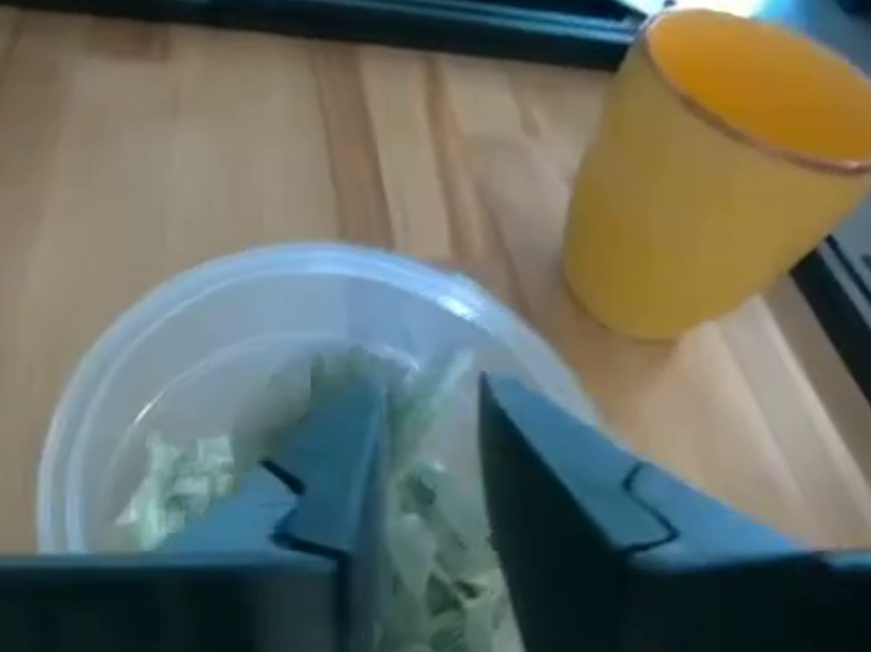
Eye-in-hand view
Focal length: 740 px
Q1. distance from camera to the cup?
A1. Approximately 20.2 cm.

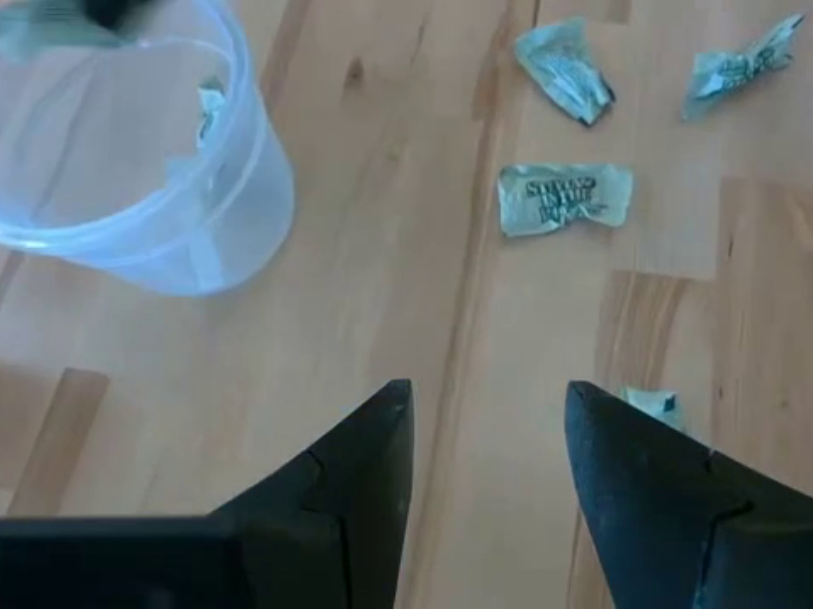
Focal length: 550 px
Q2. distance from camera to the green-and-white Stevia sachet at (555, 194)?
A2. Approximately 23.0 cm.

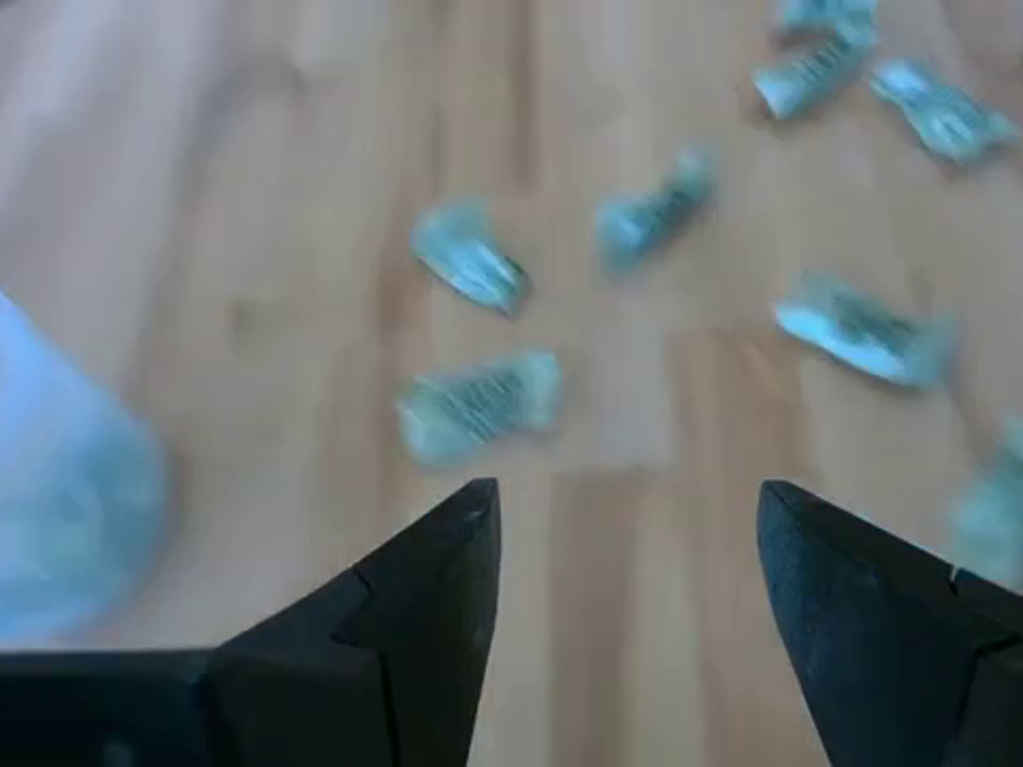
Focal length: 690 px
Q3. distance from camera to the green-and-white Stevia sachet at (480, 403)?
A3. Approximately 24.1 cm.

